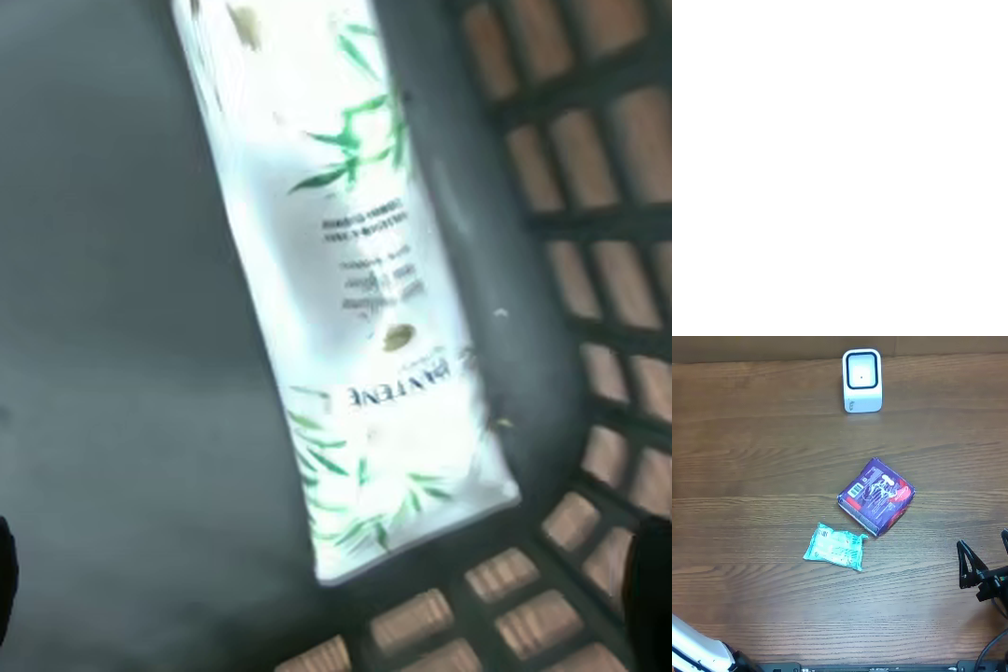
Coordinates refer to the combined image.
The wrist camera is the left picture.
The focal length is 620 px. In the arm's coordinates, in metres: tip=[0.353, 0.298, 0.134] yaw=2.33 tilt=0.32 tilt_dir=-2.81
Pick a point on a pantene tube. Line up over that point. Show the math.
Pantene tube: at (354, 275)
Spot straight below the gripper: (261, 383)
Error right in the picture ≈ 0.022 m
Error up in the picture ≈ 0.037 m
Picture right, in the arm's axes = (cos(yaw), sin(yaw)) = (cos(2.33), sin(2.33)) = (-0.688, 0.725)
Picture up, in the arm's axes = (-sin(yaw), cos(yaw)) = (-0.725, -0.688)
Move = error right × picture right + error up × picture up = 0.022 × (-0.688, 0.725) + 0.037 × (-0.725, -0.688) = (-0.042, -0.010) m
Goal = tip + move = (0.353, 0.298) + (-0.042, -0.010) = (0.311, 0.288) m
Length of the move = √((-0.042)² + (-0.010)²) = 0.043 m
Lined up before moving (within 0.02 m)? 0.043 ≥ 0.02, so no
